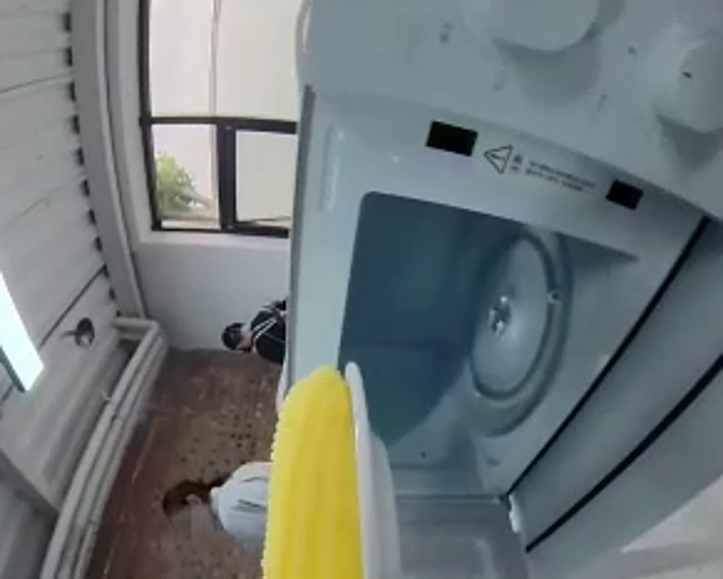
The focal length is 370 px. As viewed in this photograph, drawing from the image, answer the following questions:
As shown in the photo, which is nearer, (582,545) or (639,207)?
(639,207)

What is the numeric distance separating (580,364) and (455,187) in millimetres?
180

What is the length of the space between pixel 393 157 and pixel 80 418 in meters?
3.481

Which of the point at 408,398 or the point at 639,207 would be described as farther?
the point at 408,398

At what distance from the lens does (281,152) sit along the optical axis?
3191 mm

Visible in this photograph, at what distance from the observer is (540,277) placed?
0.331m

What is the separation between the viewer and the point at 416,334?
0.538 metres

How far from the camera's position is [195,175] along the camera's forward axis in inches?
126.86

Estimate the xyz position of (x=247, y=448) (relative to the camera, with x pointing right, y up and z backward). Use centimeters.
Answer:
(-95.0, -123.6, -278.3)

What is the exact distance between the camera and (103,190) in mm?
2780

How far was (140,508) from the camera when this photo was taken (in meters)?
2.216

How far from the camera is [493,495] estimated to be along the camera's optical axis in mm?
350

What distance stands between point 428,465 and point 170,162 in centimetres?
349.7

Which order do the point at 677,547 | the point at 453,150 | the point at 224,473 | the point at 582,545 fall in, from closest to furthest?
the point at 453,150, the point at 582,545, the point at 677,547, the point at 224,473

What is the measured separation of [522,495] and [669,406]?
0.667ft

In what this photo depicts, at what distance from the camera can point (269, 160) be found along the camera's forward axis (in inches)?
126.41

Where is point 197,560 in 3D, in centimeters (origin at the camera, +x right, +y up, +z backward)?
(-115.6, -172.1, -196.8)

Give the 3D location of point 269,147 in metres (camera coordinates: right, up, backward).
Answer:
(-0.747, 1.179, -3.155)

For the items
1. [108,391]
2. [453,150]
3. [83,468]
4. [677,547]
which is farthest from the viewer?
[108,391]

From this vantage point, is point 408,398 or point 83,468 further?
point 83,468

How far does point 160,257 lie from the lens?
128.03 inches

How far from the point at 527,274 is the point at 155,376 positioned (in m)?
3.692

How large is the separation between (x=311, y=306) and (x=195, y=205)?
3.535 metres
